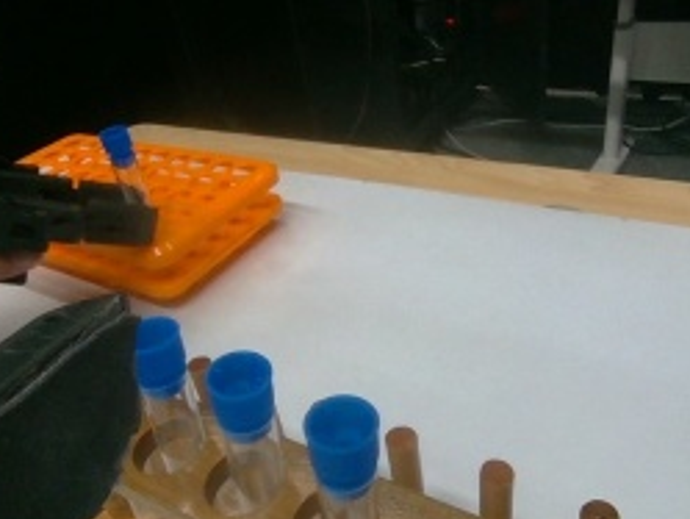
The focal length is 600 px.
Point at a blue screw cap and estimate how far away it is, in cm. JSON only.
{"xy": [162, 364], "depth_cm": 16.1}
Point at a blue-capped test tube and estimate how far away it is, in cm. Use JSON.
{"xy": [342, 420], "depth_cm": 13.2}
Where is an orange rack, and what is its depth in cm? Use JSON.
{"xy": [214, 201], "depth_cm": 39.8}
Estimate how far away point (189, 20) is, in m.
1.663
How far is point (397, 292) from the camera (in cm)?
37.0
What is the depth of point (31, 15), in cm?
127.9
